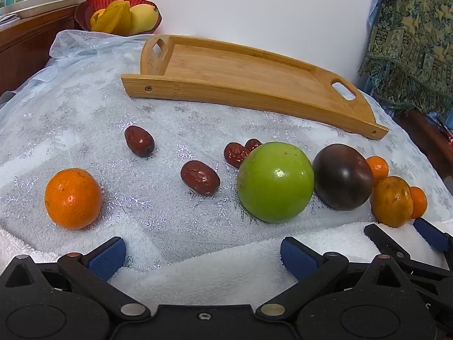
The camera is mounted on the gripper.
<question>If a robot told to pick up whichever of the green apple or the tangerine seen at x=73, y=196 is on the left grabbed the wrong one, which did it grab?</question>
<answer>the green apple</answer>
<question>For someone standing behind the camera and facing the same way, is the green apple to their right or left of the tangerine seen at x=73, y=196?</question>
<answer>right</answer>
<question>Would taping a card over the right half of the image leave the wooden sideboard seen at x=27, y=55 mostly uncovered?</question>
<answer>yes</answer>
